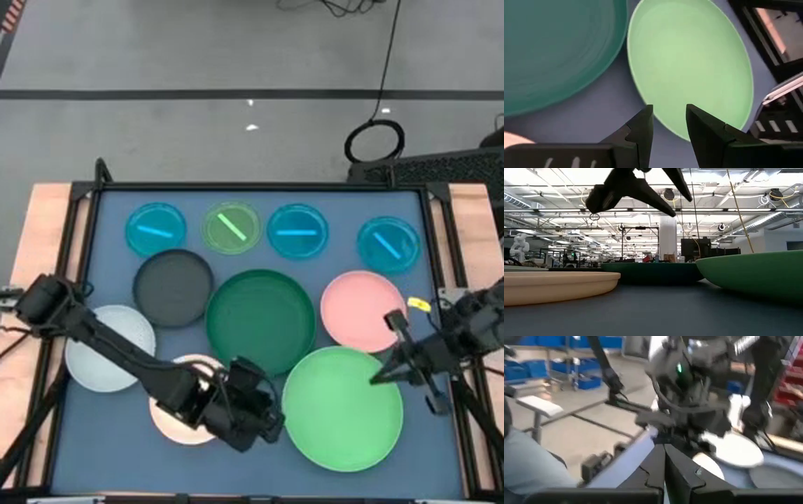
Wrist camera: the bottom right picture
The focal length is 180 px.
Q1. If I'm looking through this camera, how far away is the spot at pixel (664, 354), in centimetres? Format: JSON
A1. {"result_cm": 29.0}

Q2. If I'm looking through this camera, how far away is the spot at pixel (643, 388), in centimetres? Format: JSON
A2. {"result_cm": 411.2}

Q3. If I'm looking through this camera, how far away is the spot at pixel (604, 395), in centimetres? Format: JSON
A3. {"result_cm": 357.6}

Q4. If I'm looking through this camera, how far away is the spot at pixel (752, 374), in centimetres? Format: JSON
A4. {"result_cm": 56.1}

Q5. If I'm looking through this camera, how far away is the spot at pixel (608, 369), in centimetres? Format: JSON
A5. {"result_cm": 80.8}

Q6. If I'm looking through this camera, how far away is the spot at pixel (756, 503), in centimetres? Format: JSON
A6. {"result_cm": 3.7}

